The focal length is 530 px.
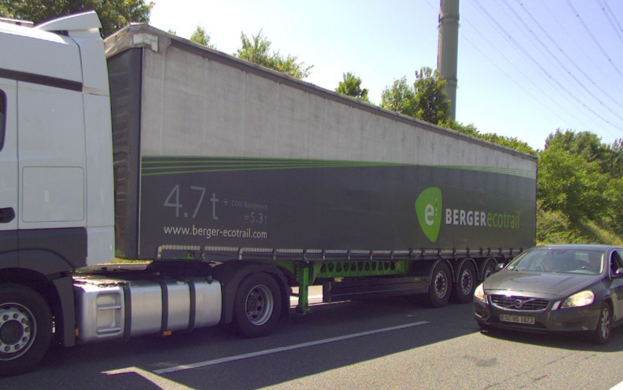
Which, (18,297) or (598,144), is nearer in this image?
(18,297)

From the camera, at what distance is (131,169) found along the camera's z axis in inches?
256

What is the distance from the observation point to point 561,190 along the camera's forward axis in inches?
2218

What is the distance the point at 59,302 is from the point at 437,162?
8597mm

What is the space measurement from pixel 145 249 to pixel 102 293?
29.9 inches

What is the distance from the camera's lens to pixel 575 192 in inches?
2183

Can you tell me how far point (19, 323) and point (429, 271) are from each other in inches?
352

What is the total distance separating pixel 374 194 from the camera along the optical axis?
404 inches

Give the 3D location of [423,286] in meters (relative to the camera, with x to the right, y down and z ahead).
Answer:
(2.30, 1.85, 11.48)

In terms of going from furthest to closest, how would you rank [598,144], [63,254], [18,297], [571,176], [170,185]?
[598,144]
[571,176]
[170,185]
[63,254]
[18,297]

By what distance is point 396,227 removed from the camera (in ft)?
35.1

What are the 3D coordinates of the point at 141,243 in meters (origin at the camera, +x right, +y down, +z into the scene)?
(-2.13, 0.57, 6.36)

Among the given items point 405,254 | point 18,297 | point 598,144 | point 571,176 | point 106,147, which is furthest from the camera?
point 598,144

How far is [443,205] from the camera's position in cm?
1225

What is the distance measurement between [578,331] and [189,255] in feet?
18.5

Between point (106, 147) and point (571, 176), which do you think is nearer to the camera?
point (106, 147)

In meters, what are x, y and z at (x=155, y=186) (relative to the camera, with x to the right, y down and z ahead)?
(-1.95, -0.11, 6.41)

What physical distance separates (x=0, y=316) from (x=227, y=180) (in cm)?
342

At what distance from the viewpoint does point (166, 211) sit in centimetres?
655

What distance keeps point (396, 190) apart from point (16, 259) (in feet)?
24.3

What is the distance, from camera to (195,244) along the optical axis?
6854 mm

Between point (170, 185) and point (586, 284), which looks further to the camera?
point (586, 284)

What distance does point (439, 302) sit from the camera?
1214cm
